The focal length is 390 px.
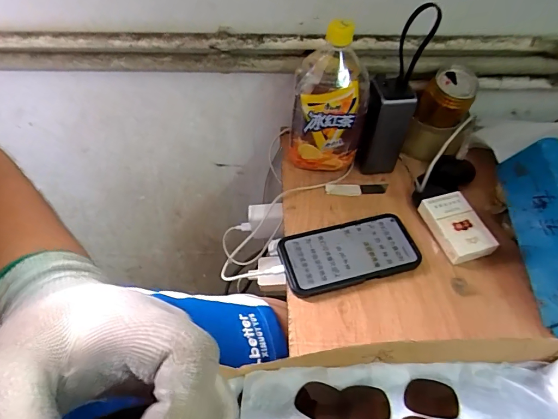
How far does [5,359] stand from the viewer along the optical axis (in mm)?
150

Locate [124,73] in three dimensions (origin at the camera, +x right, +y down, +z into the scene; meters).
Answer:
(-0.220, -0.193, 0.552)

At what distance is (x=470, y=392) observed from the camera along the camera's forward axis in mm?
367

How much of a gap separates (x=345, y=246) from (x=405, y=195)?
13.2 centimetres

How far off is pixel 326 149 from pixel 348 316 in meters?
0.229

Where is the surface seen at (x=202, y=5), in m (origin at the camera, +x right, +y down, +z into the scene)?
(-0.103, -0.278, 0.528)

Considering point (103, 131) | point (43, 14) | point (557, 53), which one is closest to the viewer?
point (43, 14)

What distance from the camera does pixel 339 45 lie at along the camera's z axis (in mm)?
479

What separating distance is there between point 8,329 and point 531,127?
0.637 metres

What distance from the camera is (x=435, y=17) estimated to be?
0.463m

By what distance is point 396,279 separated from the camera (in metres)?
0.464

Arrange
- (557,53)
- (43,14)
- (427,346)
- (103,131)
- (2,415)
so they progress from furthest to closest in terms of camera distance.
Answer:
(103,131) → (557,53) → (43,14) → (427,346) → (2,415)

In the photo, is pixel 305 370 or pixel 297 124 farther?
pixel 297 124

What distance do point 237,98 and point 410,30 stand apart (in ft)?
0.845

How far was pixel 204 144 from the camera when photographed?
69.0 centimetres

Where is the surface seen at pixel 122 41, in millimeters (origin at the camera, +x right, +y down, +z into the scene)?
(-206, -221, 511)

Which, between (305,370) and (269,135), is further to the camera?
(269,135)

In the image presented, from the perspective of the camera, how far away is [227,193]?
0.785 meters

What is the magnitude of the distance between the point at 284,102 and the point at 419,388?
425 millimetres

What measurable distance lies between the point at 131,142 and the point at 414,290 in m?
0.527

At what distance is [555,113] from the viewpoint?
66.6 centimetres

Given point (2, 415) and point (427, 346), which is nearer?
point (2, 415)

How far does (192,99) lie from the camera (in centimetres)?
59.7
